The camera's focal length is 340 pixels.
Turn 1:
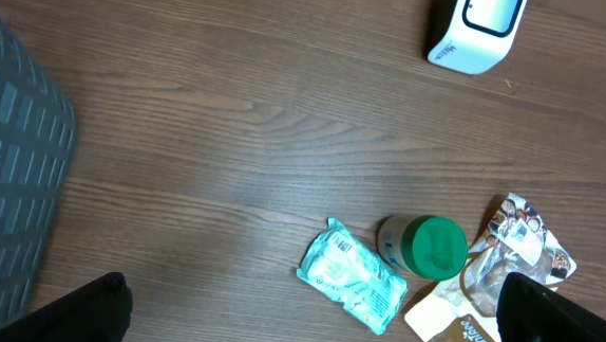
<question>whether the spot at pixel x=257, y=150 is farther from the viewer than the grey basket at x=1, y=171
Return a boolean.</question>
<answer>True</answer>
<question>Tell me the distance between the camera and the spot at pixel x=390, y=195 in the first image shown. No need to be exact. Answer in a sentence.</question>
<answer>The distance from the camera to the spot at pixel x=390, y=195 in the first image shown is 44 centimeters.</answer>
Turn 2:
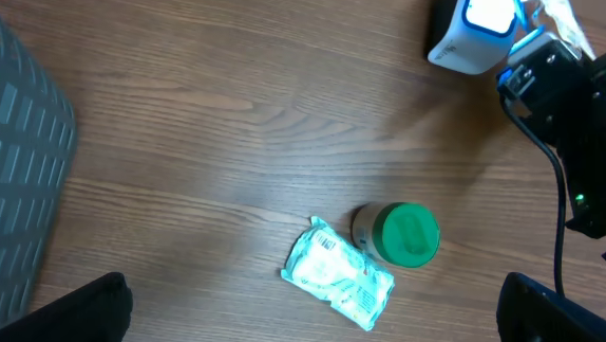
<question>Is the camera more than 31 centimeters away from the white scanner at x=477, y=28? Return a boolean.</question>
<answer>True</answer>
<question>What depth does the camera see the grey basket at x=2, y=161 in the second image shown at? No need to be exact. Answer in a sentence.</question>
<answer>From where the picture was taken, the grey basket at x=2, y=161 in the second image shown is about 22 centimeters away.</answer>
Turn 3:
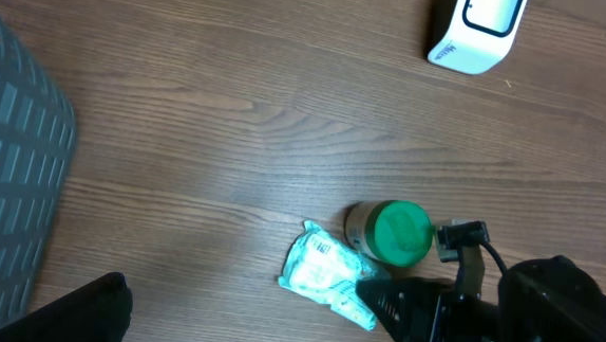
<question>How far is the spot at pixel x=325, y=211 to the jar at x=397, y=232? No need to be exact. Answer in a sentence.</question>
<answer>The 3D distance between the spot at pixel x=325, y=211 and the jar at x=397, y=232 comes to 10 centimeters.</answer>
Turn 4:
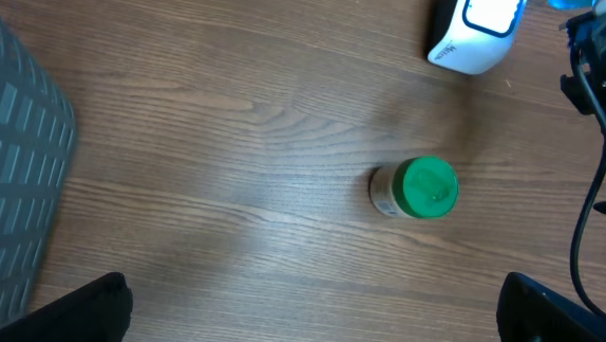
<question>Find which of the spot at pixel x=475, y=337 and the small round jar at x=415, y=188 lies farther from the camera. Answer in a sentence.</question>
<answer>Of the spot at pixel x=475, y=337 and the small round jar at x=415, y=188, the one farther from the camera is the spot at pixel x=475, y=337.</answer>
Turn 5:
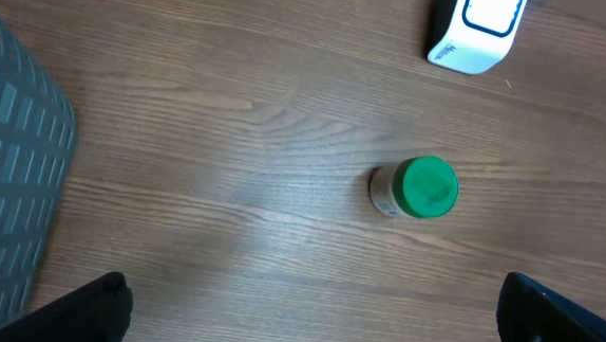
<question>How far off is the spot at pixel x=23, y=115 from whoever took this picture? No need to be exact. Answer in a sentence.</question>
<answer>Judging by eye, the spot at pixel x=23, y=115 is 23 centimeters from the camera.</answer>
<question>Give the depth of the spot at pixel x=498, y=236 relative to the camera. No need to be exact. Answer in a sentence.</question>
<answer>From the viewpoint of this photo, the spot at pixel x=498, y=236 is 47 centimeters away.</answer>
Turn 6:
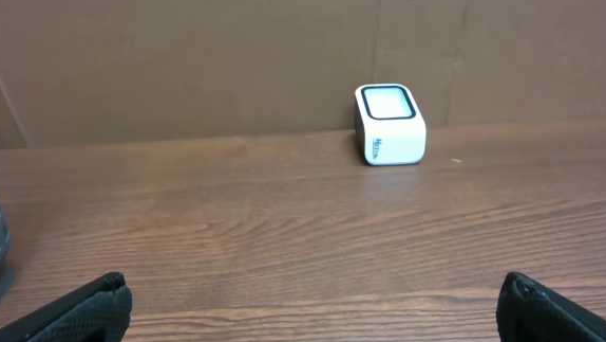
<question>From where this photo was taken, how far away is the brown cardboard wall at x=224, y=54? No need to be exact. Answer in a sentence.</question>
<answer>The brown cardboard wall at x=224, y=54 lies at roughly 57 centimeters from the camera.</answer>
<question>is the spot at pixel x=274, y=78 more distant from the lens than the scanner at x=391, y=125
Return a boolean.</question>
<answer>True</answer>
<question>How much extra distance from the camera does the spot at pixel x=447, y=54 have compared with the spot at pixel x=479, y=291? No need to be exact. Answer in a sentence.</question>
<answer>The range offset of the spot at pixel x=447, y=54 beyond the spot at pixel x=479, y=291 is 28 centimeters.</answer>
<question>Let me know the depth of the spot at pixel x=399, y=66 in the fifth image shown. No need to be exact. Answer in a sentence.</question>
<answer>The distance between the lens and the spot at pixel x=399, y=66 in the fifth image shown is 46 centimeters.</answer>
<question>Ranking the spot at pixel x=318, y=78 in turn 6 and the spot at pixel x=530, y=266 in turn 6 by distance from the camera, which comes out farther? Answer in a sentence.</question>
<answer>Between the spot at pixel x=318, y=78 in turn 6 and the spot at pixel x=530, y=266 in turn 6, the greater distance from the camera belongs to the spot at pixel x=318, y=78 in turn 6.</answer>
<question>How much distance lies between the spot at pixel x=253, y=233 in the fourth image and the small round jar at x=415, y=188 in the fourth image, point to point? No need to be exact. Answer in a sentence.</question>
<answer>The direct distance between the spot at pixel x=253, y=233 in the fourth image and the small round jar at x=415, y=188 in the fourth image works out to 19 centimeters.</answer>
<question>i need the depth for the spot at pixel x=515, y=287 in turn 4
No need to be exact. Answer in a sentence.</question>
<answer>The photo places the spot at pixel x=515, y=287 in turn 4 at a depth of 9 centimeters.</answer>
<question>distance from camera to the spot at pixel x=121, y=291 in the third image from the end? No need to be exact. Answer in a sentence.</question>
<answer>The spot at pixel x=121, y=291 in the third image from the end has a depth from the camera of 9 centimeters.</answer>
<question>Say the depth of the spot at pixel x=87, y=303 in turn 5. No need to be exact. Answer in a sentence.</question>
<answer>The distance between the lens and the spot at pixel x=87, y=303 in turn 5 is 8 centimeters.</answer>
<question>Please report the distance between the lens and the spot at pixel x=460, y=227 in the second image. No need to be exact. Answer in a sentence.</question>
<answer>Judging by eye, the spot at pixel x=460, y=227 in the second image is 46 centimeters from the camera.</answer>
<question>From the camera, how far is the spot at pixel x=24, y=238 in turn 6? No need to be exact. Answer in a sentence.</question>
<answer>The depth at the spot at pixel x=24, y=238 in turn 6 is 38 centimeters.</answer>
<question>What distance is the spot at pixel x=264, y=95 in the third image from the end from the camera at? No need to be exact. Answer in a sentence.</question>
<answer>The spot at pixel x=264, y=95 in the third image from the end is at a depth of 42 centimeters.</answer>
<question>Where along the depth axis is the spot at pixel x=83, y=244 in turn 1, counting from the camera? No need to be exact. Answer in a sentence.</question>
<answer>The range from the camera to the spot at pixel x=83, y=244 in turn 1 is 36 centimeters.</answer>
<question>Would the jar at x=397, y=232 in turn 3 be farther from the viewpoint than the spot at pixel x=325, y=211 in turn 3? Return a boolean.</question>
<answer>False</answer>
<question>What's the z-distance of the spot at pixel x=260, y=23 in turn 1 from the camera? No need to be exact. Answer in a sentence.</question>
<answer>The distance from the camera to the spot at pixel x=260, y=23 in turn 1 is 43 centimeters.</answer>
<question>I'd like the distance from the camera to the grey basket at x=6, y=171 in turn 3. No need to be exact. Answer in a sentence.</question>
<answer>The grey basket at x=6, y=171 in turn 3 sits 22 centimeters from the camera.</answer>
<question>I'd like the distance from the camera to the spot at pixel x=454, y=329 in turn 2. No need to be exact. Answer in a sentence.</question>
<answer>The spot at pixel x=454, y=329 in turn 2 appears at a camera distance of 44 centimeters.</answer>
